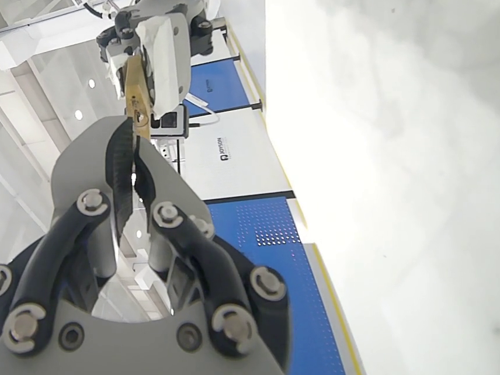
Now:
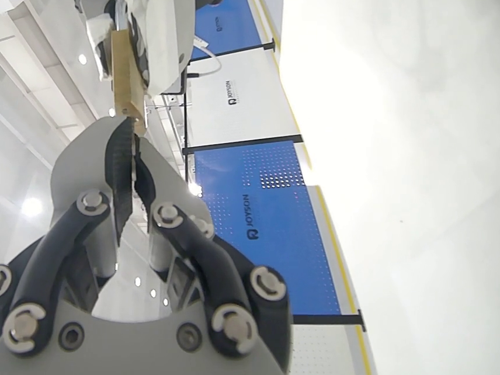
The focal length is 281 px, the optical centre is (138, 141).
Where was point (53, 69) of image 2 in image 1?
[49, 123]
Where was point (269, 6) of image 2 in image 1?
[254, 70]
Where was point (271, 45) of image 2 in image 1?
[259, 105]
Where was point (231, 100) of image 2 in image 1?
[223, 156]
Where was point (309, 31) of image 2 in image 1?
[288, 91]
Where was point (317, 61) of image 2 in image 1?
[297, 116]
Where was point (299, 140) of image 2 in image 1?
[292, 196]
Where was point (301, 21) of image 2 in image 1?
[281, 83]
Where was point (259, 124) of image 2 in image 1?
[250, 180]
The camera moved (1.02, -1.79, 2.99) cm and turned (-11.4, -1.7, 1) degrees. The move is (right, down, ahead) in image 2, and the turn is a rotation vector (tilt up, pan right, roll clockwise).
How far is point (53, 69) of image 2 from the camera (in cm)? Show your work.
Same point in image 1: (49, 123)
Lens distortion: small
With the camera's turn undone = (49, 123) rotated by (11.4, 1.7, -1) degrees = (55, 67)
Shift in x = 55 - 53 = 2 px, too small to triangulate
Depth: about 397.8 cm
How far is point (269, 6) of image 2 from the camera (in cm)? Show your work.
Same point in image 1: (254, 70)
Lens distortion: small
With the camera's turn undone = (254, 70) rotated by (11.4, 1.7, -1) degrees = (271, 3)
Shift in y = 3 - 6 = -3 px, too small to triangulate
Depth: about 329.0 cm
